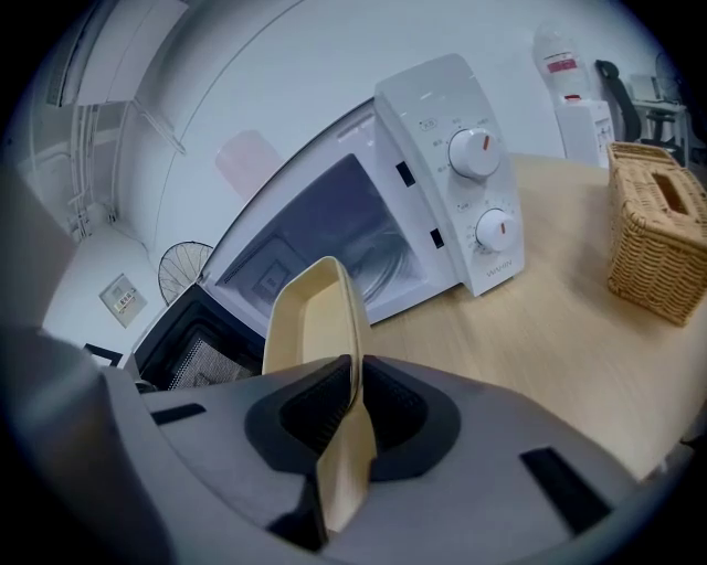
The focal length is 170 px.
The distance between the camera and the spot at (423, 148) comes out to 0.111 metres.
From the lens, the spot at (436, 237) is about 0.192 metres away.
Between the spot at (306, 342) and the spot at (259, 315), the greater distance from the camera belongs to the spot at (259, 315).
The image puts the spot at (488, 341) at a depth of 0.164 metres.
